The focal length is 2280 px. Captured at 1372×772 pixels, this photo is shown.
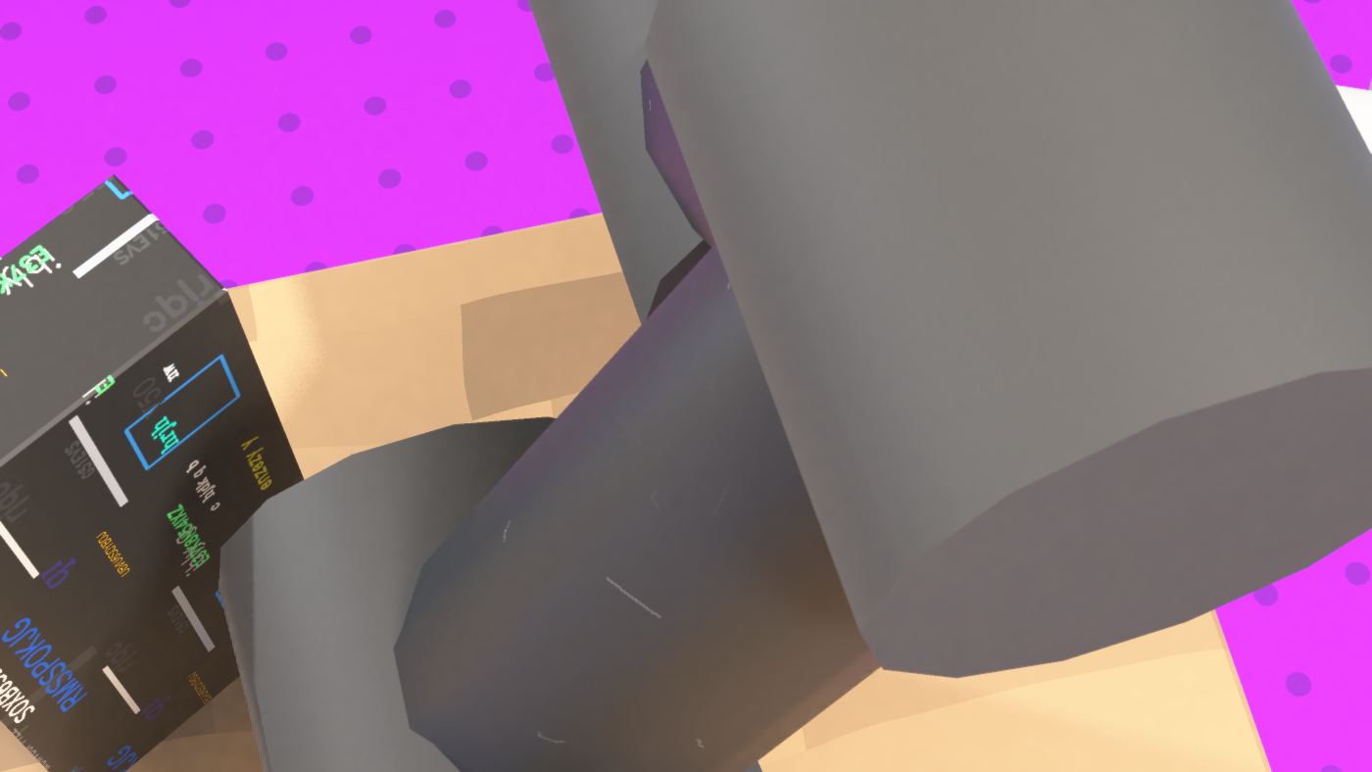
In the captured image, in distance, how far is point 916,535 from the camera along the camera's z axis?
28.9 centimetres

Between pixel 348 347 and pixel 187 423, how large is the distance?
15.8 cm

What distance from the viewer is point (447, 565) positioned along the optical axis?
416 mm

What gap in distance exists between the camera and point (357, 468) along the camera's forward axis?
1.445ft

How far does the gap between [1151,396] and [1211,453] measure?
20mm

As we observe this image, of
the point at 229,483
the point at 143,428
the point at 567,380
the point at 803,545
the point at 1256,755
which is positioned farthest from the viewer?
the point at 567,380

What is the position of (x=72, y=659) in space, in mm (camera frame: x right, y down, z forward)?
(-140, 62, 519)

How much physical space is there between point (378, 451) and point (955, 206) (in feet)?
0.594

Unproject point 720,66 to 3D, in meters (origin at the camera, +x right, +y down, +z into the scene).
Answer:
(0.005, -0.045, 0.322)

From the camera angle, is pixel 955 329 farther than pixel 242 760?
No

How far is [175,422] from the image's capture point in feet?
1.567

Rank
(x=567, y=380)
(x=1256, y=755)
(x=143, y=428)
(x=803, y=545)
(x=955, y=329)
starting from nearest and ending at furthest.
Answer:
(x=955, y=329) < (x=803, y=545) < (x=143, y=428) < (x=1256, y=755) < (x=567, y=380)

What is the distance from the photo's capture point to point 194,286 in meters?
0.455

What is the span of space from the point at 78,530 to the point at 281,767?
0.077m

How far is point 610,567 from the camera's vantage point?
36.8 centimetres

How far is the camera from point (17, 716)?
519mm

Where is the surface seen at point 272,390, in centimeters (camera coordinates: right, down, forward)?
(-11.5, 0.1, 63.3)

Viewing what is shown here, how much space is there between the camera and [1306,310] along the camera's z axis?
0.917ft

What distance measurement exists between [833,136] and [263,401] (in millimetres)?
228

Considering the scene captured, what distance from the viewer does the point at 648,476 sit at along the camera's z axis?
35.7cm

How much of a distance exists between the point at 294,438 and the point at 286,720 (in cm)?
19.7

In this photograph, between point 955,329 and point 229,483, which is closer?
point 955,329
